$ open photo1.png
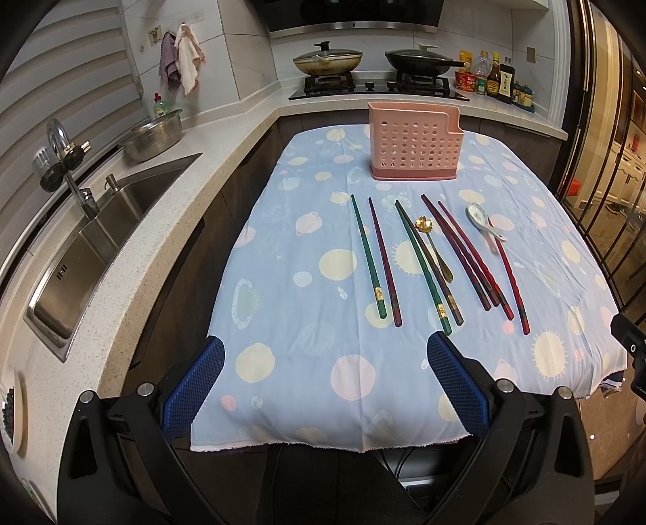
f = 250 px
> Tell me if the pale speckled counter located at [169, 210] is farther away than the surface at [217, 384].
Yes.
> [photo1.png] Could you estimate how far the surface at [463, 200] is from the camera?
0.395 meters.
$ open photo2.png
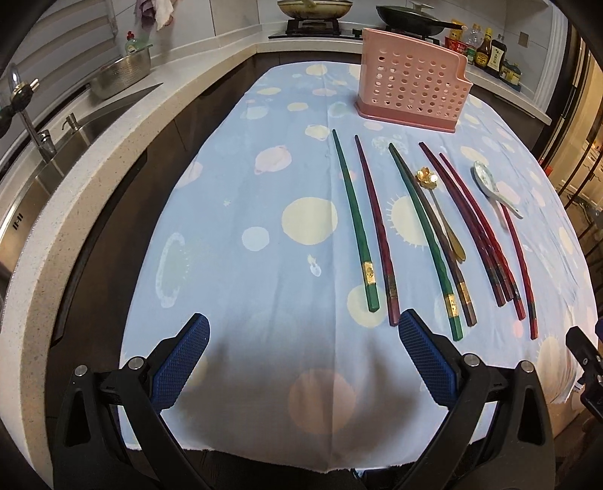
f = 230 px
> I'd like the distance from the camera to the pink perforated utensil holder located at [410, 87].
0.254 meters.
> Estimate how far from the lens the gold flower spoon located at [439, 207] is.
0.216 meters.
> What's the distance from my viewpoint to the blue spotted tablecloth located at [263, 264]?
0.185 meters.
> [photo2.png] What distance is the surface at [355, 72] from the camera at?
0.426 meters.
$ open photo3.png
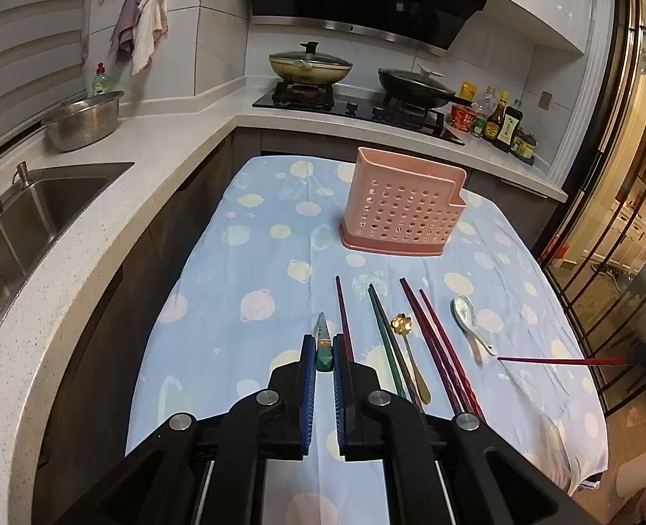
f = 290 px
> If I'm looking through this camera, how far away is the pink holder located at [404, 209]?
0.394 meters.
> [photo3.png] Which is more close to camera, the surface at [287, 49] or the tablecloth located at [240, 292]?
The tablecloth located at [240, 292].
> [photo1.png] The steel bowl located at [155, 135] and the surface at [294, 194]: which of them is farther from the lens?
The steel bowl located at [155, 135].
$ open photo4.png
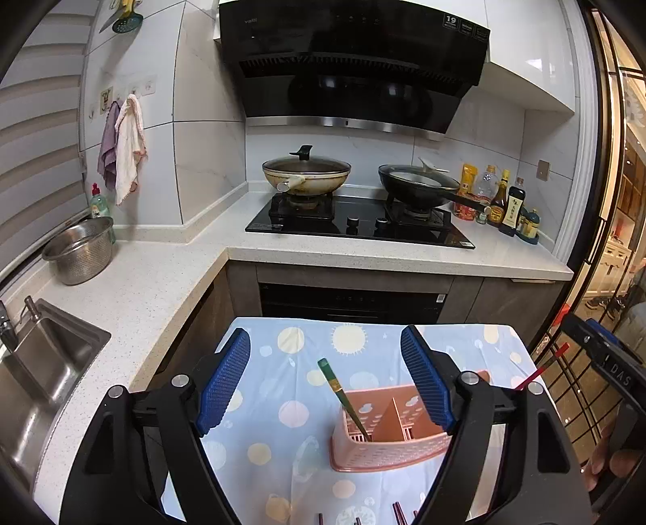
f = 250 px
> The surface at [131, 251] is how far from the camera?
0.594 meters.
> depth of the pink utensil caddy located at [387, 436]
0.239 meters.
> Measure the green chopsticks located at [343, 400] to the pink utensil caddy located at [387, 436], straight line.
0.116 meters.
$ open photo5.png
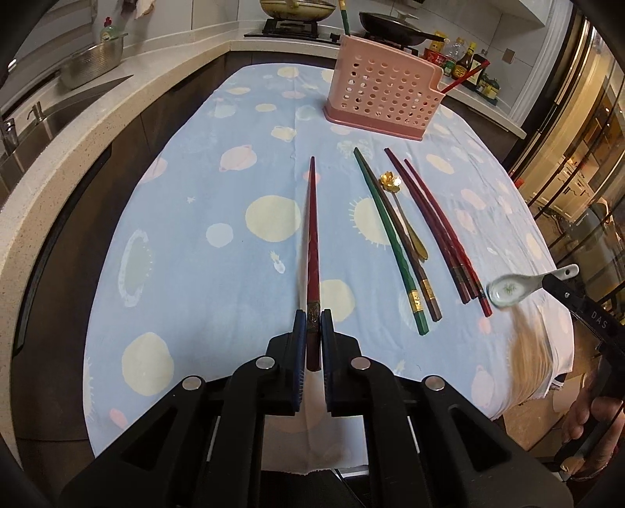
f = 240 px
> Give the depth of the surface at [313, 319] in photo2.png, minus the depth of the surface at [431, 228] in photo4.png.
-0.666 meters.
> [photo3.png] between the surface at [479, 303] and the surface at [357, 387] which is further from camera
The surface at [479, 303].
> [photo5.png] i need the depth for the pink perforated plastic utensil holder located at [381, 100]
0.302 meters.
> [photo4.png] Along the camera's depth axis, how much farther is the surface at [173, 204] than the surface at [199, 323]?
0.092 meters.
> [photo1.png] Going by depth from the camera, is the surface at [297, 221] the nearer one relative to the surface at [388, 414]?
No.
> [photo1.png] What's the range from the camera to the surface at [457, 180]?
0.440 meters.
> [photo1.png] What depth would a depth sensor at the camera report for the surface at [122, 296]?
0.249 meters.
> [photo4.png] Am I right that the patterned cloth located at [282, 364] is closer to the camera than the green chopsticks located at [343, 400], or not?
No.
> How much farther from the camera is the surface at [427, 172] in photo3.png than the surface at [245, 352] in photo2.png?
0.268 meters.
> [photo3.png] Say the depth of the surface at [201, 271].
0.359 meters.
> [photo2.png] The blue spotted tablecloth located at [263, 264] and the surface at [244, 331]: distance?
0.056 meters.
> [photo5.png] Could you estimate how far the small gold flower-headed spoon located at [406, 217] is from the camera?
0.249 meters.
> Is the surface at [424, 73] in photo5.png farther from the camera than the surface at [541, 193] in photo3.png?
No.
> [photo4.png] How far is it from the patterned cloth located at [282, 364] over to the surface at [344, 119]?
0.948 meters.
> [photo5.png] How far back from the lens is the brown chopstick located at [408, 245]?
0.222 meters.
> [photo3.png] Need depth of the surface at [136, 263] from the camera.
0.381 meters.
